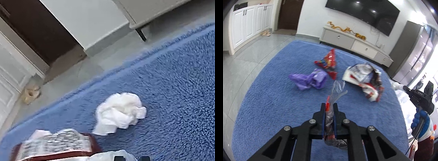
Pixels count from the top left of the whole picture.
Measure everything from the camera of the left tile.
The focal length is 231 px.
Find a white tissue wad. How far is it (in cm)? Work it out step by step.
Position in the image: (121, 113)
Edges: (95, 119), (142, 103)
Apparent size = √((142 − 95)² + (119 − 103)²) = 50 px
Real size ≈ 6.0 cm
Distance from the camera = focal length × real size ÷ apparent size = 231 × 6.0 ÷ 50 = 27.7 cm
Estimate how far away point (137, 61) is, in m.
0.366
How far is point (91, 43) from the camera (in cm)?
201.2
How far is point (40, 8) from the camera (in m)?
2.368
